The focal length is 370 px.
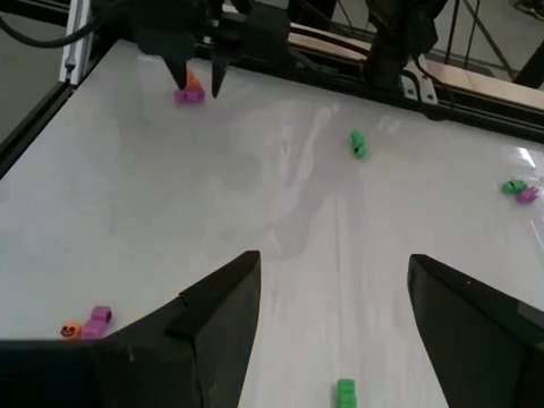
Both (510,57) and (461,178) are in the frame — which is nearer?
(461,178)

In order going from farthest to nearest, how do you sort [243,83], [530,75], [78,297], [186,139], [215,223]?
[530,75]
[243,83]
[186,139]
[215,223]
[78,297]

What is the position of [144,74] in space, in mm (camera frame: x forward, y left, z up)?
(459, 153, 157)

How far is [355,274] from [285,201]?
0.330ft

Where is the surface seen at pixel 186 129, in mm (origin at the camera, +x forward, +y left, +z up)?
(412, 92, 81)

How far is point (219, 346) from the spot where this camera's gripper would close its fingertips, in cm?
4.8

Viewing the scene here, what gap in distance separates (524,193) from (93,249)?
480 mm

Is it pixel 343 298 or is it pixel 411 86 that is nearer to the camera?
pixel 343 298

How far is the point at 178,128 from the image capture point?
41.1cm

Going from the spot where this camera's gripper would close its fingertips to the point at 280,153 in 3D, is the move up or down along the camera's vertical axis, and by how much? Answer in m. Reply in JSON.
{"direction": "up", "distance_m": 0.075}

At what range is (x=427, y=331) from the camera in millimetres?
89

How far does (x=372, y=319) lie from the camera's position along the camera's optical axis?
0.30 meters

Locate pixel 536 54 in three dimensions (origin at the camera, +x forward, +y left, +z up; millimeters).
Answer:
(2019, -1560, 882)

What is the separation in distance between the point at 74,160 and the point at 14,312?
0.496 ft

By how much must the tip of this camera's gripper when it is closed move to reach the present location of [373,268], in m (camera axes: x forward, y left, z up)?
(0.228, -0.074, -0.041)

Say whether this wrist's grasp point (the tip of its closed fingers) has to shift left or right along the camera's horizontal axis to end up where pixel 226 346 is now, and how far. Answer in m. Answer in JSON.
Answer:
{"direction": "left", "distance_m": 0.030}

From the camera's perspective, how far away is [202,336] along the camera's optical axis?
63mm

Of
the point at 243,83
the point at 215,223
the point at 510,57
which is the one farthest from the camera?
the point at 510,57

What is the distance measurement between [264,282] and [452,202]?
252 mm

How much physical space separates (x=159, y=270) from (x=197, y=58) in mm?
320

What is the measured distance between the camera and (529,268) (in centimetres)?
37.0

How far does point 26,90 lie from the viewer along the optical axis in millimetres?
1450

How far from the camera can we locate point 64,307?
264mm

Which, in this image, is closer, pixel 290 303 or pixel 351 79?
pixel 290 303

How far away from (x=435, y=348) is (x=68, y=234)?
11.74 inches

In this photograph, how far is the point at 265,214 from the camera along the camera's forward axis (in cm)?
35.6

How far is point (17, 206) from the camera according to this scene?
1.031 feet
